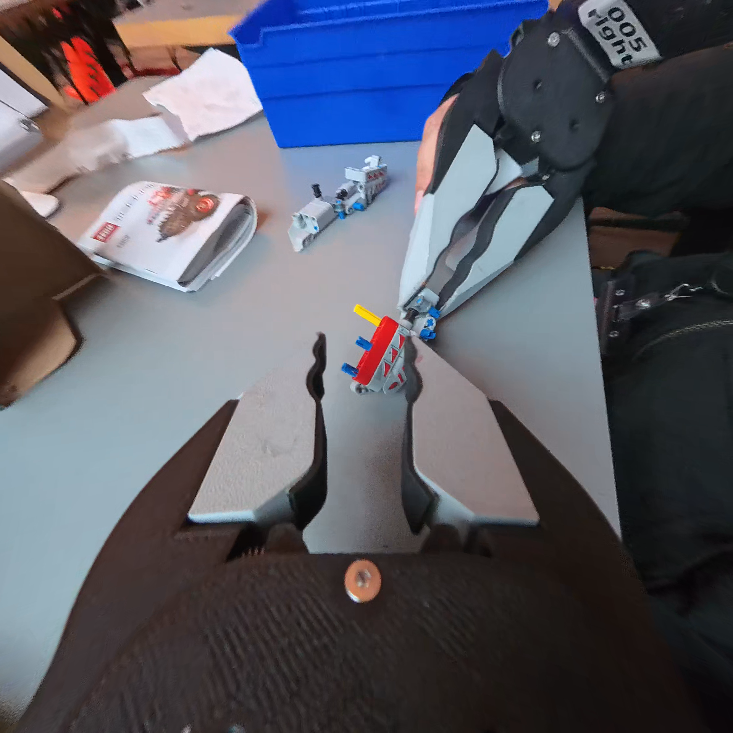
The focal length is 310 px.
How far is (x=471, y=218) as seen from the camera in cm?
26.3

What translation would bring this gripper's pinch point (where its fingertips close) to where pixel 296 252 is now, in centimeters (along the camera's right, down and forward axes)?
(-6.2, -8.5, 11.8)

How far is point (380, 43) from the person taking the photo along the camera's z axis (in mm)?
280

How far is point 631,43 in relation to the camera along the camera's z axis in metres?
0.142

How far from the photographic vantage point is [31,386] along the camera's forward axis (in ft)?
0.722

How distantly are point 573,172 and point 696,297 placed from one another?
0.123m

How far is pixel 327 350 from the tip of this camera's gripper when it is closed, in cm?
6.6

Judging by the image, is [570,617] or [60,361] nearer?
[570,617]

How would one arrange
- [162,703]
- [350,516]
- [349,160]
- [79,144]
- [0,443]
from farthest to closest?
[79,144], [349,160], [0,443], [350,516], [162,703]

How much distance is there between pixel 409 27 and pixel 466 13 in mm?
48

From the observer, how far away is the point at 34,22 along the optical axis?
125.9cm

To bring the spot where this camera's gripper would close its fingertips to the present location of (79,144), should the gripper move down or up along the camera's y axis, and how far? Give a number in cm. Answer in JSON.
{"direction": "up", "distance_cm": 25.6}

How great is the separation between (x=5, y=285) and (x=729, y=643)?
19.10 inches

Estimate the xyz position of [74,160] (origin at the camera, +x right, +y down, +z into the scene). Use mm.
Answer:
(-361, -255, 381)

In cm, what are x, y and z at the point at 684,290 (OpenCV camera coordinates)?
(22.8, -5.4, 22.0)

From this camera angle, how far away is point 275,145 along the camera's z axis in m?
0.383

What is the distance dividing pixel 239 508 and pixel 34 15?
232.4cm

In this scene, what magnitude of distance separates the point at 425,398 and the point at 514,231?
14.7cm

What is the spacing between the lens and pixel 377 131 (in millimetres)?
347

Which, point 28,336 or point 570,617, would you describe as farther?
point 28,336

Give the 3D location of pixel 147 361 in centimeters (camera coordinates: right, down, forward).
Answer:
(-15.8, -0.4, 22.3)

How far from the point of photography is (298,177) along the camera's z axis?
33.8 cm

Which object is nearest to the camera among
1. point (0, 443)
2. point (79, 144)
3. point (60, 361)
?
point (0, 443)

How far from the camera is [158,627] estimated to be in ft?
0.147

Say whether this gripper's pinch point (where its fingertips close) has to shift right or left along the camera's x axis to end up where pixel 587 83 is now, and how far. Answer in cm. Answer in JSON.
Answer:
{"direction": "right", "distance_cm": 11.8}

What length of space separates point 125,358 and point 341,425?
172 mm

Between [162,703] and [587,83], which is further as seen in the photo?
[587,83]
